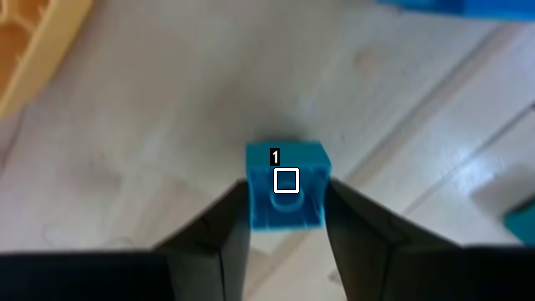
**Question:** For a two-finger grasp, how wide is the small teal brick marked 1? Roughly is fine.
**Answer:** Looks like 29 mm.

